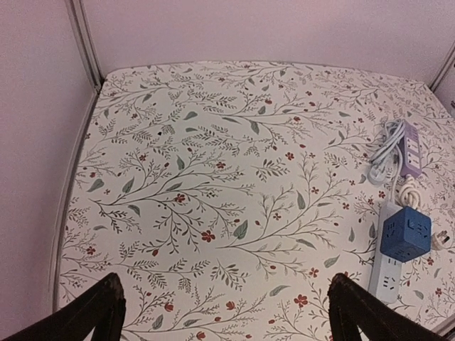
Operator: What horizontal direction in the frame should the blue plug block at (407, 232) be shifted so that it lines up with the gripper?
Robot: Left.
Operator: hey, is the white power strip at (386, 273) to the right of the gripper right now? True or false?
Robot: True.
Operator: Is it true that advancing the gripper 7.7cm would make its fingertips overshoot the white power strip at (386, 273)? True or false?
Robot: False.
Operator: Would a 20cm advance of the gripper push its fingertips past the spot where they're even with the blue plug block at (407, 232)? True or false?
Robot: True.
